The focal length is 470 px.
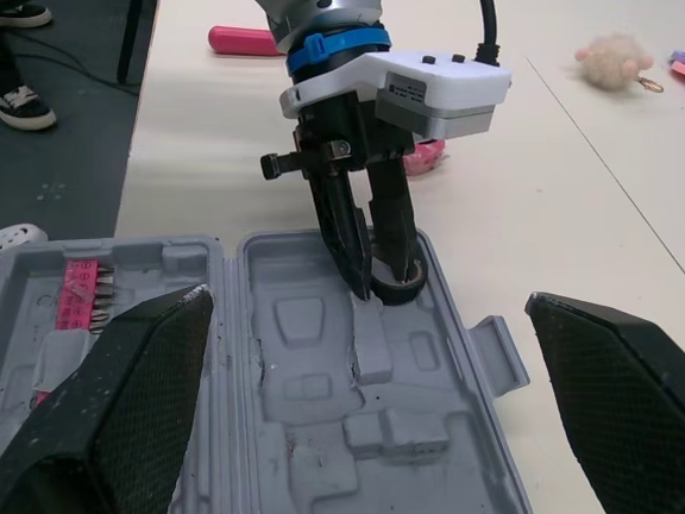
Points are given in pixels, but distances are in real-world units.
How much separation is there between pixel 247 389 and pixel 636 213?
0.340 m

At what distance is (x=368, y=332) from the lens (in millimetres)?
254

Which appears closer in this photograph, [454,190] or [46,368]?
[46,368]

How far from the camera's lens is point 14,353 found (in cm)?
23.0

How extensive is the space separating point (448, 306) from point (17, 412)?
0.224 m

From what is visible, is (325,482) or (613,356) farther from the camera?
(325,482)

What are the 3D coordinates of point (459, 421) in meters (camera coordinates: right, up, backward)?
(0.058, -0.083, -0.230)

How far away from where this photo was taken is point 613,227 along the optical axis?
14.31 inches

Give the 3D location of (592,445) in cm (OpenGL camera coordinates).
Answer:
(4.2, -3.2, -7.7)

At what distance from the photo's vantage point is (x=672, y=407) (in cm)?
6.0

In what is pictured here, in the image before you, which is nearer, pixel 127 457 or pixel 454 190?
pixel 127 457

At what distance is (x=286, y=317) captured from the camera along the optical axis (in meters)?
0.260

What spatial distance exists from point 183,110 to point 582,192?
0.336 meters

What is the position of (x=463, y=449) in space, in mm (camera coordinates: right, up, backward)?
(58, -93, -223)

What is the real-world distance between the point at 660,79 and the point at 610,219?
27.3 centimetres

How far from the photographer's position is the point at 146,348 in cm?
6.6

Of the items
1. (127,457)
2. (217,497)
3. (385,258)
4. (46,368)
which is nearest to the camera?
(127,457)

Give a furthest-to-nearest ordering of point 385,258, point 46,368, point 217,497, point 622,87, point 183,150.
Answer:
1. point 622,87
2. point 183,150
3. point 385,258
4. point 46,368
5. point 217,497

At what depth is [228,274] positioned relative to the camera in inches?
10.50

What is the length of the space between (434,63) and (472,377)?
0.153 metres

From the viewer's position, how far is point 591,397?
0.256 ft

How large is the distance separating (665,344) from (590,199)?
35.4 centimetres

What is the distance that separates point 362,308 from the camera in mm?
264
